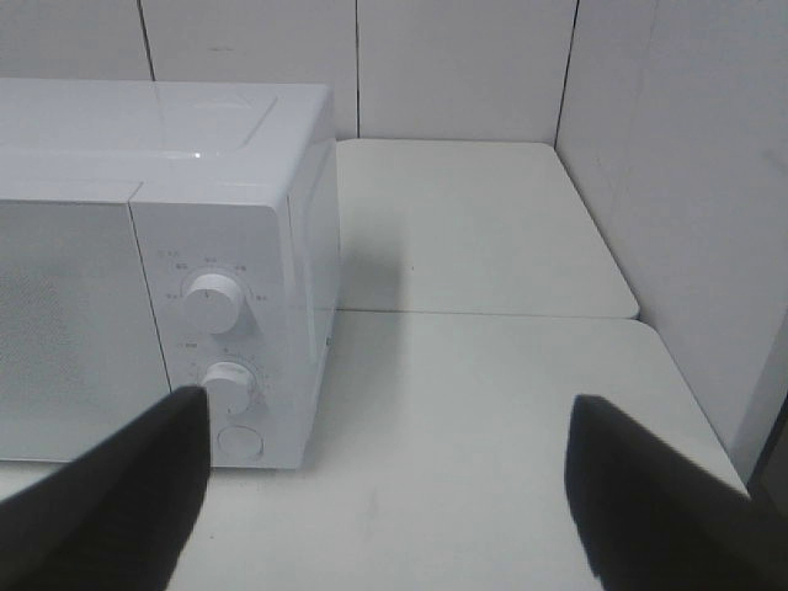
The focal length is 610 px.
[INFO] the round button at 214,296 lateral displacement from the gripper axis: 108 mm to the left.
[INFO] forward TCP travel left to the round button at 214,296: 259 mm.
